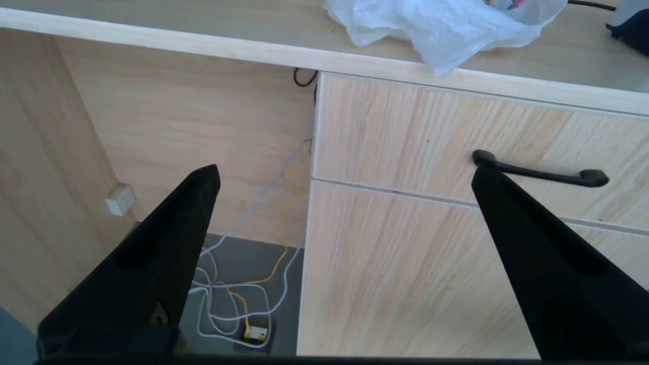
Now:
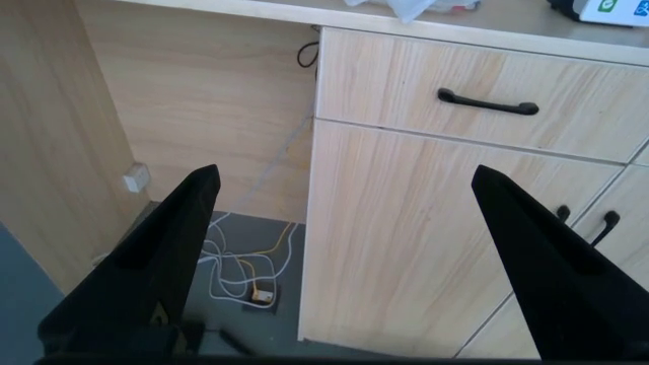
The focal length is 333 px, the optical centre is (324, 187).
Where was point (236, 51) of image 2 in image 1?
[226, 68]
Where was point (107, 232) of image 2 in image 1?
[88, 260]
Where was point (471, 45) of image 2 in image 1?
[523, 99]
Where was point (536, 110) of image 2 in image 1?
[605, 181]
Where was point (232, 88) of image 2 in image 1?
[222, 108]
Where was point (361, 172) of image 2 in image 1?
[368, 238]
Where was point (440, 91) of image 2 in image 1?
[476, 155]
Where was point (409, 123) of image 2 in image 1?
[432, 187]
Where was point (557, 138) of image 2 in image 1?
[625, 211]
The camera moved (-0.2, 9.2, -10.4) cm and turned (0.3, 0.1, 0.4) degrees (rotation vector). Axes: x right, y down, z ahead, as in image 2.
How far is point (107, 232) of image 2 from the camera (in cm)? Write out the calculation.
Match in image 1: (88, 260)
Lens distortion: small
With the camera's turn undone = (88, 260) rotated by (-0.3, -0.1, -0.4) degrees = (87, 264)
Disparity in y = 264 - 232 = 32 px
Pixels from centre = 264 - 187 = 77 px
Depth = (focal length × move down - pixels from centre × move ahead) / disparity = (333 × 9.2 - 77 × (-10.4)) / 32 = (3063.6 - (-800.8)) / 32 = 3864.4 / 32 = 120.8 cm
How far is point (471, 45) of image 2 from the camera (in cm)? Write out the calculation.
Match in image 1: (523, 99)
Lens distortion: small
With the camera's turn undone = (523, 99) rotated by (-0.3, -0.1, -0.4) degrees = (521, 100)
Disparity in y = 100 - 45 = 55 px
Pixels from centre = 100 - 187 = -87 px
Depth = (focal length × move down - pixels from centre × move ahead) / disparity = (333 × 9.2 - (-87) × (-10.4)) / 55 = (3063.6 - 904.8) / 55 = 2158.8 / 55 = 39.3 cm
